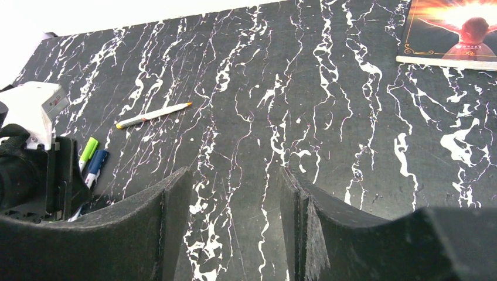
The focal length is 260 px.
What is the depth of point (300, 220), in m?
0.099
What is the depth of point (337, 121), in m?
0.320
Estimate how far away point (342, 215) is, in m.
0.075
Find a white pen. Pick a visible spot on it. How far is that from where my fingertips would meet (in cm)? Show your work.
Where the fingertips would meet: pixel (234, 172), depth ≈ 14.9 cm
White pen: pixel (170, 109), depth ≈ 40.4 cm
Forward = object depth - fingertip depth = 40.4 - 14.9 = 25.5 cm
Right of the fingertips ≈ -11.7 cm
Down from the fingertips ≈ -7.0 cm
Total distance = sqrt(forward^2 + right^2 + down^2) = sqrt(25.5^2 + (-11.7)^2 + (-7.0)^2) = 28.9 cm
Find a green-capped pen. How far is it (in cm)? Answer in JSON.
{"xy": [90, 147], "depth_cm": 41.5}
